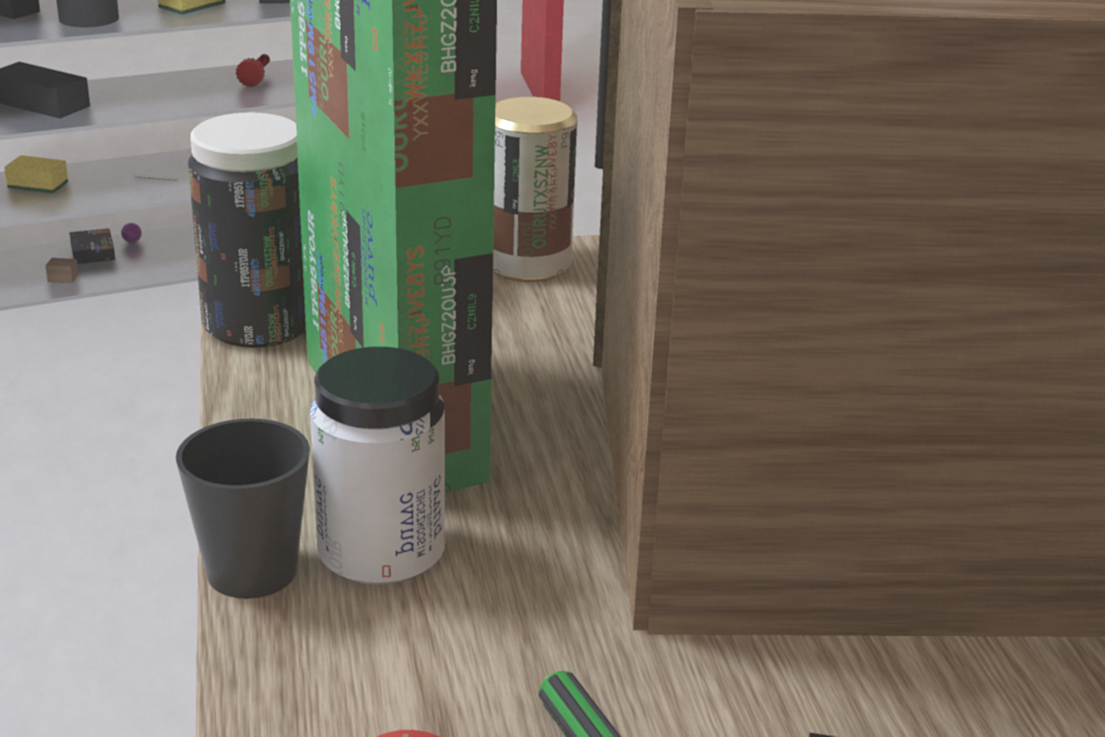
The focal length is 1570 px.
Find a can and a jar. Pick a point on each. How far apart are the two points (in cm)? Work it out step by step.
Can: at (533, 188), depth ≈ 111.8 cm
Jar: at (378, 464), depth ≈ 79.1 cm
Gap across the image ≈ 19.1 cm
Depth gap = 111.8 - 79.1 = 32.7 cm
Distance = √(gap across the image² + depth gap²) = √(19.1² + 32.7²) = 37.9 cm
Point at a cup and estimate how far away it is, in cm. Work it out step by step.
Location: (246, 516)
Opposite edges: (233, 420), (279, 591)
Apparent size = √((279 - 233)² + (591 - 420)²) = 177 px
True size ≈ 9.3 cm
Depth = focal length · true size / apparent size = 1570 · 9.3 / 177 = 82.5 cm
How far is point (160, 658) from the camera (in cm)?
190.0
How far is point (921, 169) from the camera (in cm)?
68.5
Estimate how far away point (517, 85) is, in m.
3.771
